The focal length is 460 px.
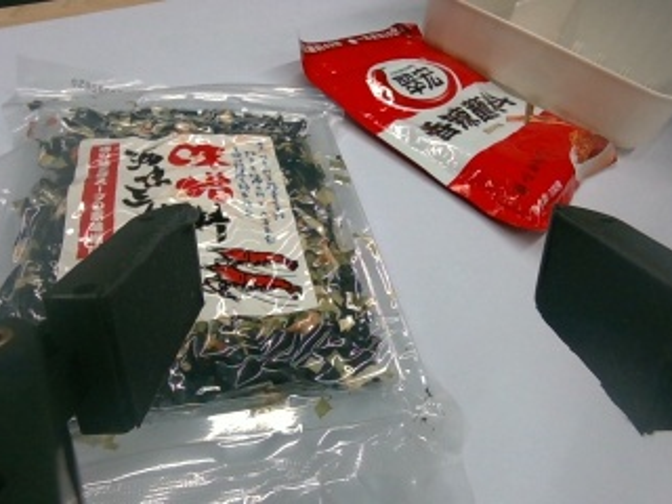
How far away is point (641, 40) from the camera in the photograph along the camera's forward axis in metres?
0.40

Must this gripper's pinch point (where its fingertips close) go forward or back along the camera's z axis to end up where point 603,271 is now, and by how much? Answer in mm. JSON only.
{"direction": "back", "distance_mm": 25}

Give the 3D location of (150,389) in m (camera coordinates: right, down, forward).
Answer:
(-0.032, 0.024, 0.080)

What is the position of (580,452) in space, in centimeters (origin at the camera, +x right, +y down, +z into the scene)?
(10.0, 8.2, 18.4)

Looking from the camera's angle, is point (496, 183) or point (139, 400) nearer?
point (139, 400)

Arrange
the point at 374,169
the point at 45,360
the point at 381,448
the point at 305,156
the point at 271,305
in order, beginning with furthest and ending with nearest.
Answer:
the point at 374,169, the point at 305,156, the point at 271,305, the point at 381,448, the point at 45,360

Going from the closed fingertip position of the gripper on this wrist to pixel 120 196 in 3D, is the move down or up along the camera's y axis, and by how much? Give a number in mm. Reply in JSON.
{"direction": "up", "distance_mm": 21}

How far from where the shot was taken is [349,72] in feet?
1.10

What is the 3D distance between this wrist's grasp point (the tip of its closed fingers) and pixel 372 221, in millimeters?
147

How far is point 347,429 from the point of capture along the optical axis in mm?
168

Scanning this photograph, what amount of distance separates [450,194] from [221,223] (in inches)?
5.65

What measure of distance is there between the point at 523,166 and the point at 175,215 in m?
0.24

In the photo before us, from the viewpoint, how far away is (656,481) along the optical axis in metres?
0.18

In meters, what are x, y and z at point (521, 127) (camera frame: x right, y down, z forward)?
(0.134, -0.090, 0.326)

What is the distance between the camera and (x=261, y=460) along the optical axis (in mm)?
154

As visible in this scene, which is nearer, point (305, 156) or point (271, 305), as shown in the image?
point (271, 305)

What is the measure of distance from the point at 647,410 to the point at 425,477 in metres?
0.11

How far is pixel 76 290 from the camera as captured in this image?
0.07 meters

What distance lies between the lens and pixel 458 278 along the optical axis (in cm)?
23.6

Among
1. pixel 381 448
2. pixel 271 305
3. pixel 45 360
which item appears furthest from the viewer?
pixel 271 305

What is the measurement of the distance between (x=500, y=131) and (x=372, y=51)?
12.7 centimetres

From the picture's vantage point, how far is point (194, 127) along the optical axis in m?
0.26

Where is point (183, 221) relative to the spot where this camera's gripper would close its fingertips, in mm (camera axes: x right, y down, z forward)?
(-38, -2, -13)

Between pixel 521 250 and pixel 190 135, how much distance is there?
19.7 cm

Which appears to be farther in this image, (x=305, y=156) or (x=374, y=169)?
(x=374, y=169)

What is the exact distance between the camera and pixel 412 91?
13.25 inches

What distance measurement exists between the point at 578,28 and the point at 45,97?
1.488 feet
